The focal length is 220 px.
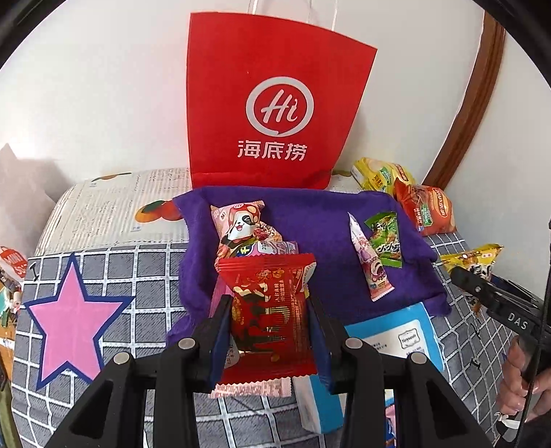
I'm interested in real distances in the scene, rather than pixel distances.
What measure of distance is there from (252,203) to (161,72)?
0.27m

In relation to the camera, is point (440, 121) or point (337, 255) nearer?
point (337, 255)

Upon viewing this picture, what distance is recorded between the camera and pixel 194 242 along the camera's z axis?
238mm

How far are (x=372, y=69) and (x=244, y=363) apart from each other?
494 millimetres

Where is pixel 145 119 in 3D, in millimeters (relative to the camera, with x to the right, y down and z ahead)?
(-218, -184, 305)

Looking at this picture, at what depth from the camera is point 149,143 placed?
337mm

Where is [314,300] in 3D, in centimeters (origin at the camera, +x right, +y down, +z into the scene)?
(2.0, 3.8, 10.7)

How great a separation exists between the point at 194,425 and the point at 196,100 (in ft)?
0.91

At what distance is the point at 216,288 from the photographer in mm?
185

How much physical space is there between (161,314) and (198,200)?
0.15 meters

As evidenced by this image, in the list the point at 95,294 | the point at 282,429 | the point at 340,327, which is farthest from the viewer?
the point at 95,294

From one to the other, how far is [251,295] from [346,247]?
0.779ft

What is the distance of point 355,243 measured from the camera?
0.29 metres

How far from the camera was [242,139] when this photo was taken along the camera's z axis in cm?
27.7

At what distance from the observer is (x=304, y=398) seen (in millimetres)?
147

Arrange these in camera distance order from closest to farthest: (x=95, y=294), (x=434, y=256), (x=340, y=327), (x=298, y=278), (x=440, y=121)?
1. (x=340, y=327)
2. (x=298, y=278)
3. (x=95, y=294)
4. (x=434, y=256)
5. (x=440, y=121)

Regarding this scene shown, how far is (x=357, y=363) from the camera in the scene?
6.1cm

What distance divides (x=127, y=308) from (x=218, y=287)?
121 mm

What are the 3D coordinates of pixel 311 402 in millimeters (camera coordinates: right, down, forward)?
(30, 139, 132)

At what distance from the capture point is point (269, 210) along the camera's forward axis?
12.70 inches

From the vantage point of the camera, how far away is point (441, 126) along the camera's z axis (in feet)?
1.53

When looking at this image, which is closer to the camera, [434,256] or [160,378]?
[160,378]

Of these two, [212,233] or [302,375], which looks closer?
[302,375]
